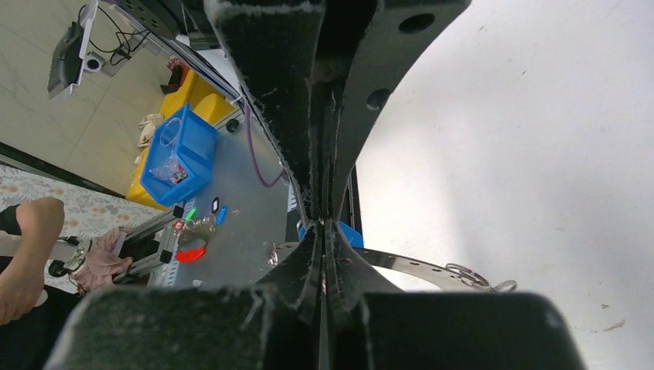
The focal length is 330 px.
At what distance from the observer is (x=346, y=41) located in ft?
0.265

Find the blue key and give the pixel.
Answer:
[353,233]

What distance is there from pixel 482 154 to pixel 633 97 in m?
0.157

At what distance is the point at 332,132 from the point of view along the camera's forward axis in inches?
4.42

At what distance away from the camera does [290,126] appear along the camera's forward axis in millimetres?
104

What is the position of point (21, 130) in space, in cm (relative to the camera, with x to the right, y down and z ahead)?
(-198.3, -37.1, 213.5)

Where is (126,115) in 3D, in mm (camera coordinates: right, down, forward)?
(-1688, -613, 2779)

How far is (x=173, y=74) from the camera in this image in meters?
3.164

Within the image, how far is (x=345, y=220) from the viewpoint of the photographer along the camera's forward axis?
0.520m

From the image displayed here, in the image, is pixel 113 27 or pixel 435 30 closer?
pixel 435 30

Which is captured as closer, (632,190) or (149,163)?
(632,190)

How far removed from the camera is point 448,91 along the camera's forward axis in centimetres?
51.2

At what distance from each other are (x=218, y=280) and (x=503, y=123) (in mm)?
556

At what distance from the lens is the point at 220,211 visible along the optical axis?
2.464ft

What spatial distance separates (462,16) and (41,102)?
2.798 m

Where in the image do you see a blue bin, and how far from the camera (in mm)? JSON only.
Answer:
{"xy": [176, 158], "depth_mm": 790}

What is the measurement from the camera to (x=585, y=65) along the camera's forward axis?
1.311 ft

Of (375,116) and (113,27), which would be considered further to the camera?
(113,27)

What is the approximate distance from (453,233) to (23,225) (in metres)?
0.901
